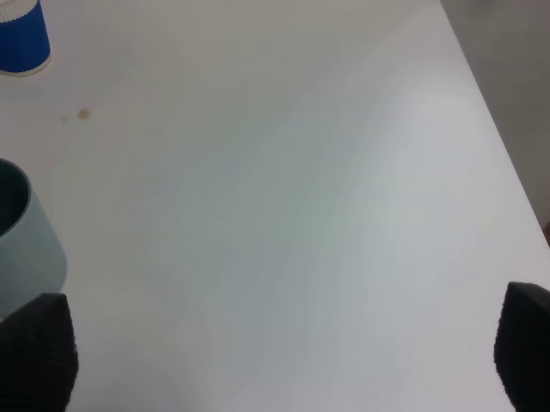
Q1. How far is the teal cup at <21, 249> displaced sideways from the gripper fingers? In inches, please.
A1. left 6.3in

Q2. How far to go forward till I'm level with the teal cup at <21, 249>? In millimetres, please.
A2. 195mm

